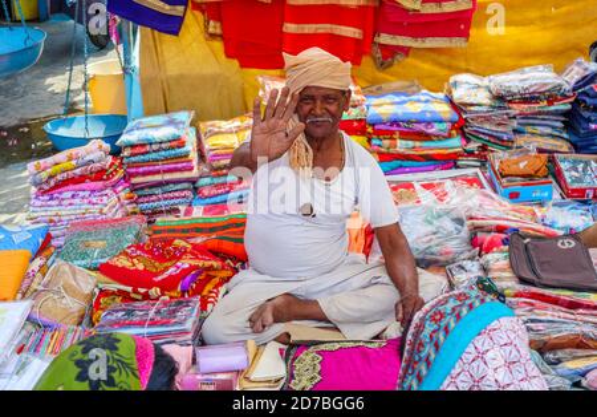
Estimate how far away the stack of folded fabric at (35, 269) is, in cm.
344.1
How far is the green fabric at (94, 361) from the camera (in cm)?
162.1
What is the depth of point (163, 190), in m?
4.312
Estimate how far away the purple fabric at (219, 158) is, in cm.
437.5
